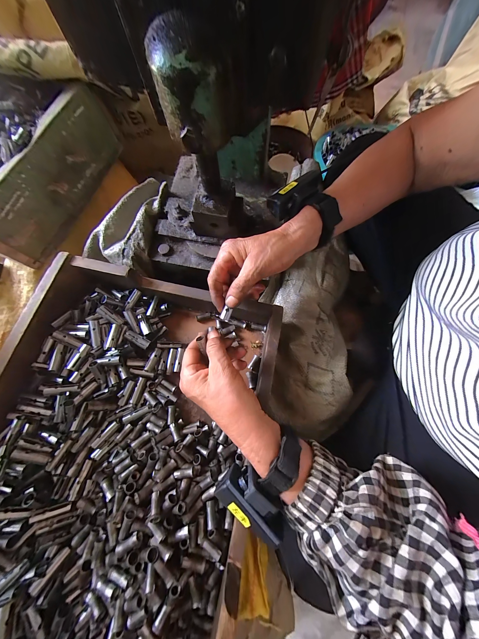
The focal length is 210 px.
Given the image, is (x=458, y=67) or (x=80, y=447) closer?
(x=80, y=447)

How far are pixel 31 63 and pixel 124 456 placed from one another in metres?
0.610

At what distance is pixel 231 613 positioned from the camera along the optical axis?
186 millimetres

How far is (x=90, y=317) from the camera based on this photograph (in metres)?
0.309

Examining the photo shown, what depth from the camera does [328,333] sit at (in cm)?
34.9

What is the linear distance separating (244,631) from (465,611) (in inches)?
10.75

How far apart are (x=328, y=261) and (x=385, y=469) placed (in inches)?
12.31

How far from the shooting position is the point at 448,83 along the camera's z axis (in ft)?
2.171

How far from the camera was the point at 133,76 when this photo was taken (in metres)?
0.182

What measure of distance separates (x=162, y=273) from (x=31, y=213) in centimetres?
24.3

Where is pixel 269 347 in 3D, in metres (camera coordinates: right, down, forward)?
(0.042, 0.040, 0.292)

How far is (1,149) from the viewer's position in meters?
0.342

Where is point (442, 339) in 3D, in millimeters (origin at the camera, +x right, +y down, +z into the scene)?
(235, 23, 242)

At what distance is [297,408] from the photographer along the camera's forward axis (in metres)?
0.324

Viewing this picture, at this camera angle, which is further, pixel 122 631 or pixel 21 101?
pixel 21 101

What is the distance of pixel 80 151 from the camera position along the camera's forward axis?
40.2cm

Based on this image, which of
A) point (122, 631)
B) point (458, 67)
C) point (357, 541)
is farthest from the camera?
point (458, 67)

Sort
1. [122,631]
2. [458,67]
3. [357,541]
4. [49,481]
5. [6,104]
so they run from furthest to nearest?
[458,67]
[6,104]
[49,481]
[122,631]
[357,541]

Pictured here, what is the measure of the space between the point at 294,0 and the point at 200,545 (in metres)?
0.456

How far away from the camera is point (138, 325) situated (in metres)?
0.323

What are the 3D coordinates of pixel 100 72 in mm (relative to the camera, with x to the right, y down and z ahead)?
(-124, -220, 186)

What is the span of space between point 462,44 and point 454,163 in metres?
0.860
